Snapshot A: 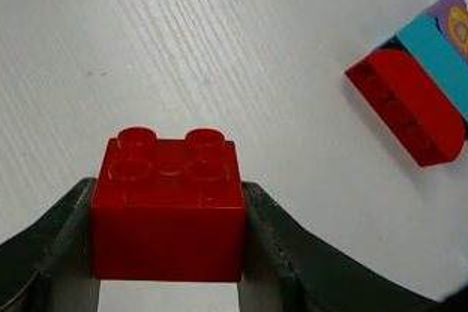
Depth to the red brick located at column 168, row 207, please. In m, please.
0.118
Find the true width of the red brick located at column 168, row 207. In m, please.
0.031
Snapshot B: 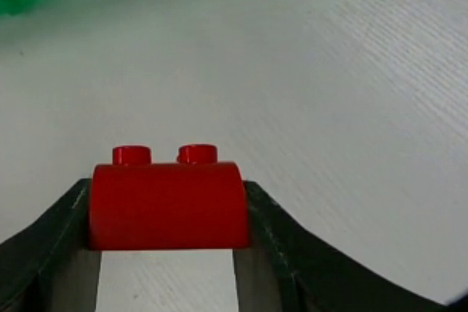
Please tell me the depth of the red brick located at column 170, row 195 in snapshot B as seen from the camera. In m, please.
0.120
